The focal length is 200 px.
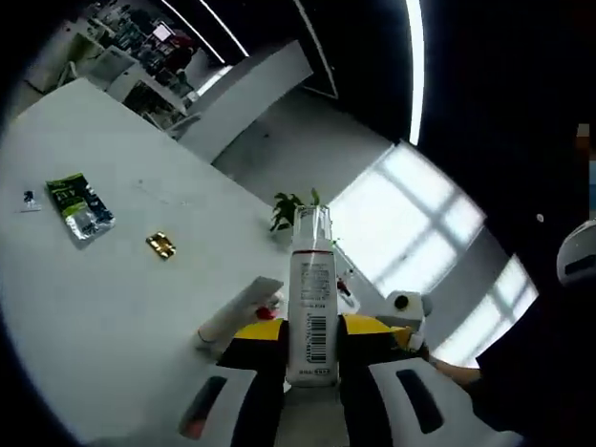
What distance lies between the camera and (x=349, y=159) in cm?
279.8

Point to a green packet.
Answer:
[77,207]

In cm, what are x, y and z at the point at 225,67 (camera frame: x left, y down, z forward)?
(226.6, -481.6, 458.0)

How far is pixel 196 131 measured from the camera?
242.9 cm

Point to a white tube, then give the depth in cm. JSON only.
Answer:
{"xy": [238, 310], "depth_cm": 23.7}

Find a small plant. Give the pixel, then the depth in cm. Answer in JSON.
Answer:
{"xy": [284, 208], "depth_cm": 115.0}

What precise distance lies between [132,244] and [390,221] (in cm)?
260.0

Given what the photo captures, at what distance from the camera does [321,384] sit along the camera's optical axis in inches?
3.06

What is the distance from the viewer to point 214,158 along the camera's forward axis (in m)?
2.96

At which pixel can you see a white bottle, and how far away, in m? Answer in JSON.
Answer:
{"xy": [311, 306], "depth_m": 0.100}

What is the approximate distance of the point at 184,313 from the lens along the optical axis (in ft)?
0.96

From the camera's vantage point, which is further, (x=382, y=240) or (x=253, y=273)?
(x=382, y=240)

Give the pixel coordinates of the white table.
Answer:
(99, 310)

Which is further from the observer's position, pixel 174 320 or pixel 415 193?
pixel 415 193

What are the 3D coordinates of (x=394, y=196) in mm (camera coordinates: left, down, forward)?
(-1288, -364, 2464)

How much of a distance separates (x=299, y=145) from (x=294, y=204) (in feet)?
7.66

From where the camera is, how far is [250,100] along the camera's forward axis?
8.455 feet

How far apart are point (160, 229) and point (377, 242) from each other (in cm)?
242.3

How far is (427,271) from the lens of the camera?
2.06 meters

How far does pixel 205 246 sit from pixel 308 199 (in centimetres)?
240.8

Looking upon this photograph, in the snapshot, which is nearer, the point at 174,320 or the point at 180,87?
the point at 174,320

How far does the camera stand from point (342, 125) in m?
3.00
